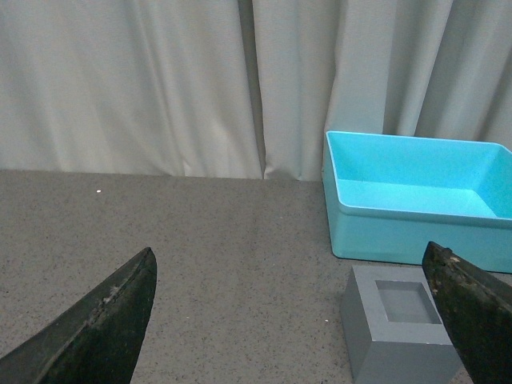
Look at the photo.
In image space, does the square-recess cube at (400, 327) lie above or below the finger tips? below
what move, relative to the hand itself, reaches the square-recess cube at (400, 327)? right: 0.124 metres, down: 0.184 metres and forward: 0.114 metres
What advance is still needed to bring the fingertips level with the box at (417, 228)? 0.261 metres
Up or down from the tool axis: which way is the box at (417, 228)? down
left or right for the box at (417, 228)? right
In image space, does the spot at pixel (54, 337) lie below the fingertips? yes
